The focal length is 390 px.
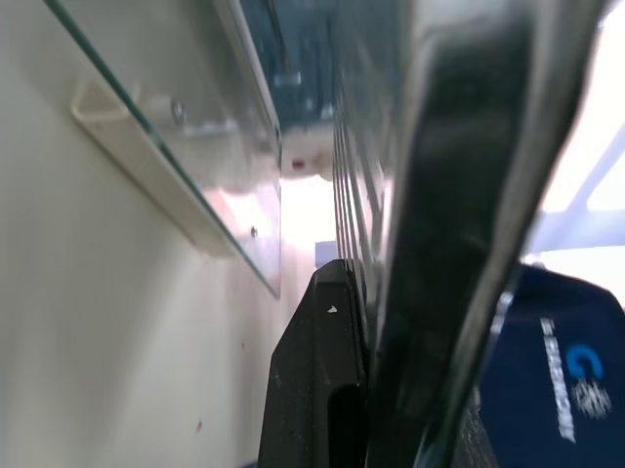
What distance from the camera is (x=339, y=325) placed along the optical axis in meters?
0.067

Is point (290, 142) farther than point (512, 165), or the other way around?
point (290, 142)

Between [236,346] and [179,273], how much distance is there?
11.1 cm

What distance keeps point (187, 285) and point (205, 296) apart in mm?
28

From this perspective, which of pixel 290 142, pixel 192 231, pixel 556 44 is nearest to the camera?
pixel 556 44

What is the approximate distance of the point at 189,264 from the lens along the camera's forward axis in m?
0.236

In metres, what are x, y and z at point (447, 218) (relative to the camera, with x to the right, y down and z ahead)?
(0.017, -0.002, 0.048)

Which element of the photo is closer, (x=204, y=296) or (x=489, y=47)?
(x=489, y=47)

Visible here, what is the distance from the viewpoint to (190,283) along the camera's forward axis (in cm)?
23.6

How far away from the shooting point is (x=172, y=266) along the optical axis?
21.3cm

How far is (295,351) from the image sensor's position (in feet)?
0.215

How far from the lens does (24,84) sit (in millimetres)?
123

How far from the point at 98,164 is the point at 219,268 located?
14.0 centimetres

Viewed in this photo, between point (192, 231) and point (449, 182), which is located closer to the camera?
point (449, 182)

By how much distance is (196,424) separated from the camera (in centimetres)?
22.8

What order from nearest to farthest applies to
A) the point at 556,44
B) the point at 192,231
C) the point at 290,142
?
the point at 556,44 < the point at 192,231 < the point at 290,142

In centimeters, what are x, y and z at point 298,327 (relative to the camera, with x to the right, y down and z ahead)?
(-0.3, 1.6, 6.9)

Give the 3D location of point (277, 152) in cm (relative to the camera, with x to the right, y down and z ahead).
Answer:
(-3.3, -8.1, 37.0)

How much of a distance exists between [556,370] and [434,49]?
2.440ft

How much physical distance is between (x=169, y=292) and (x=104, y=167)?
0.078m

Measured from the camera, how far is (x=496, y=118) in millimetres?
42

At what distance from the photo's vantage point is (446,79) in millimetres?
42
